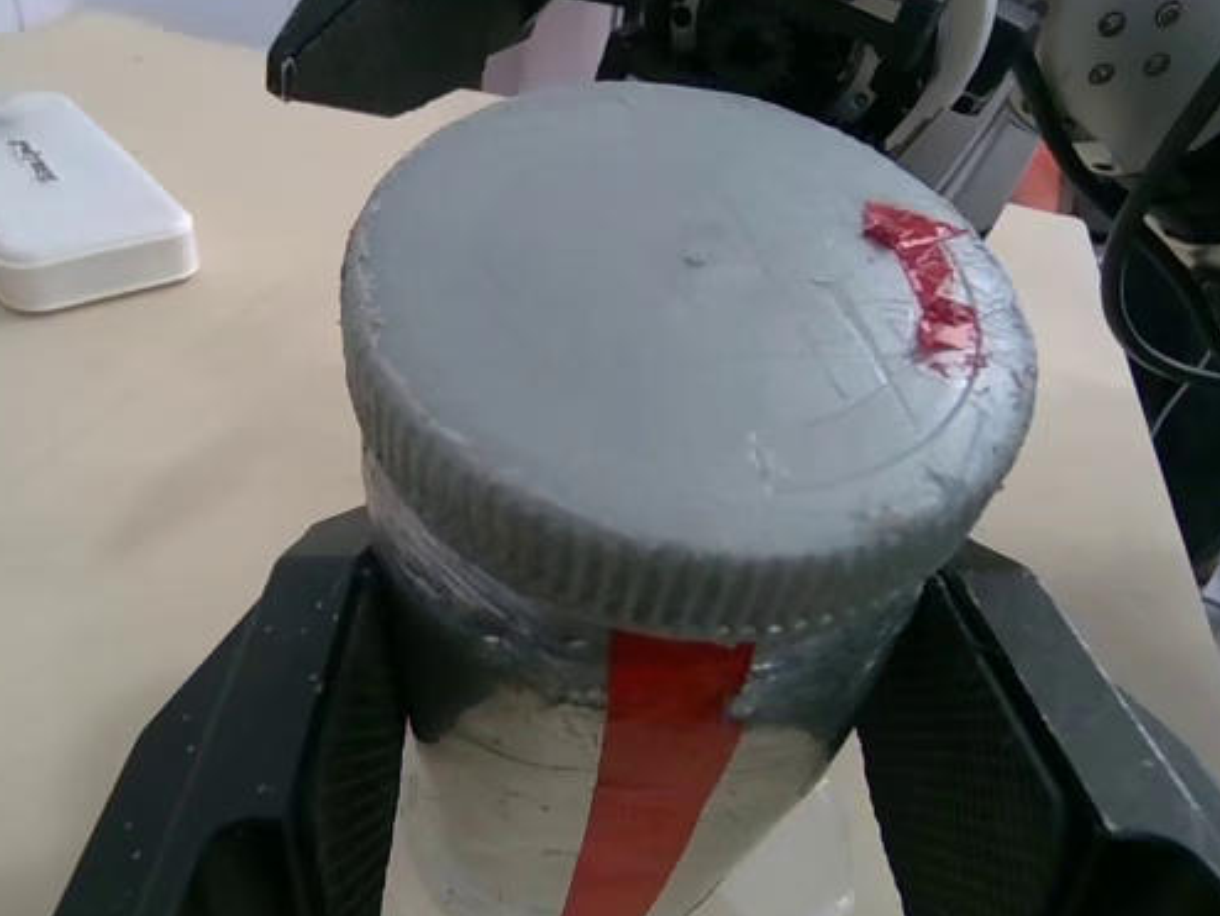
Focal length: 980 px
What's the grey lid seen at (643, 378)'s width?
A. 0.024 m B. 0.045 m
B.
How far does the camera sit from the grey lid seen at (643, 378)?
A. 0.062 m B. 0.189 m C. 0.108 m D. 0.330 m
A.
